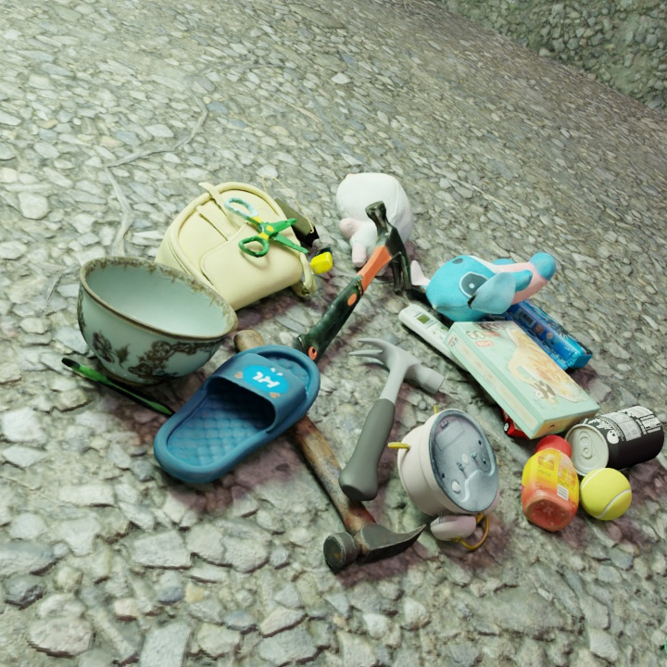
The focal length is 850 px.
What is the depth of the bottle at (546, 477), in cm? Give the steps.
Edge pixels: (551, 434), (551, 531)
Real size ≈ 12.1 cm
Apparent size = 531 - 434 = 97 px
Distance from the camera = focal length × real size / apparent size = 850 × 12.1 / 97 = 106.0 cm
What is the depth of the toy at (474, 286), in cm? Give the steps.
Edge pixels: (412, 281), (555, 272)
Real size ≈ 21.4 cm
Apparent size = √((555 - 412)² + (281 - 272)²) = 143 px
Distance from the camera = focal length × real size / apparent size = 850 × 21.4 / 143 = 127.2 cm
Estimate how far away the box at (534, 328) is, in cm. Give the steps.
Edge pixels: (505, 311), (588, 362)
Real size ≈ 15.3 cm
Apparent size = √((588 - 505)² + (362 - 311)²) = 97 px
Distance from the camera = focal length × real size / apparent size = 850 × 15.3 / 97 = 134.1 cm
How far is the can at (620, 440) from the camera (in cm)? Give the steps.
Edge pixels: (572, 453), (663, 429)
Real size ≈ 13.0 cm
Apparent size = √((663 - 572)² + (453 - 429)²) = 94 px
Distance from the camera = focal length × real size / apparent size = 850 × 13.0 / 94 = 117.6 cm
